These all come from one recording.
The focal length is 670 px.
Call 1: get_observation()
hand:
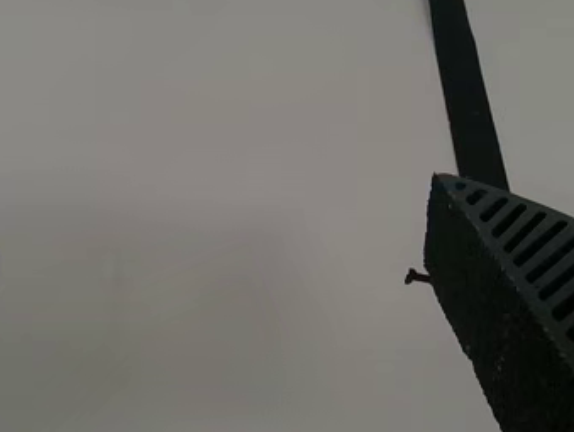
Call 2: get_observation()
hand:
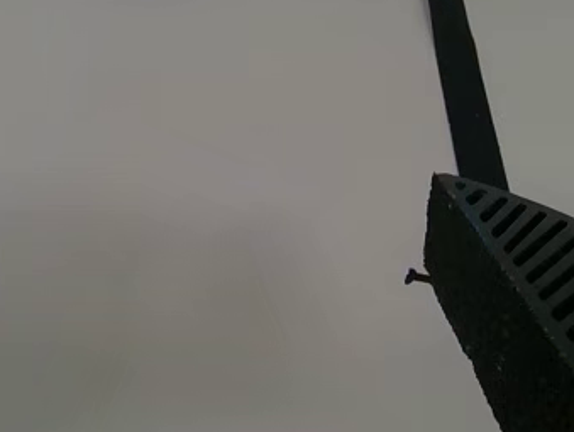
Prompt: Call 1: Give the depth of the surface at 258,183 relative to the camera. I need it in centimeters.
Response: 34.1 cm

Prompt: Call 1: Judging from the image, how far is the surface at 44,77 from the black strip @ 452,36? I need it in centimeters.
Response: 24.7 cm

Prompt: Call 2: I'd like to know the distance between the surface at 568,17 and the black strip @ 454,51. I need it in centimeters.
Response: 8.5 cm

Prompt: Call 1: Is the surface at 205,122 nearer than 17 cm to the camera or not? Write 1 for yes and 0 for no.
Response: 0

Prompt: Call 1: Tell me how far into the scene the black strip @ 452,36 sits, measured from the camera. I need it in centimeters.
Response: 41.2 cm

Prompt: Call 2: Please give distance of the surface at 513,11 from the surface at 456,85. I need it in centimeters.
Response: 8.4 cm

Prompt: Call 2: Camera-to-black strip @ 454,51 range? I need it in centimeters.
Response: 40.4 cm

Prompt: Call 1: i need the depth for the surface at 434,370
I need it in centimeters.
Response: 28.5 cm

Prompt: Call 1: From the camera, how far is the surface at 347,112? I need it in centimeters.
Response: 37.2 cm

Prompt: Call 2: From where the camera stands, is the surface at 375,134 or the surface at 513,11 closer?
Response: The surface at 375,134

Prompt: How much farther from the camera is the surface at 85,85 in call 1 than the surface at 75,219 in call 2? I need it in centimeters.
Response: 5.5 cm

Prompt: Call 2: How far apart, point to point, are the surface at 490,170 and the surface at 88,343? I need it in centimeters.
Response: 21.7 cm

